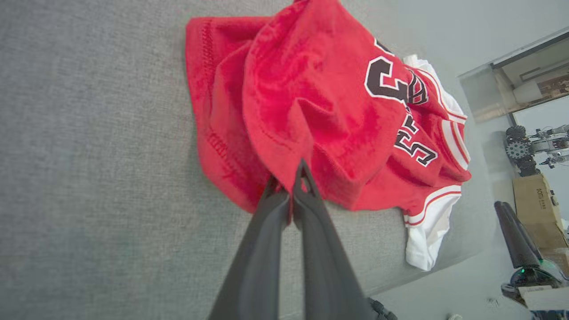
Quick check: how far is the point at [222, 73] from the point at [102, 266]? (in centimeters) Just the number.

11.9

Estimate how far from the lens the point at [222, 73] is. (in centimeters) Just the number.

12.9

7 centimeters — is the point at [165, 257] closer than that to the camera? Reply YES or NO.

NO

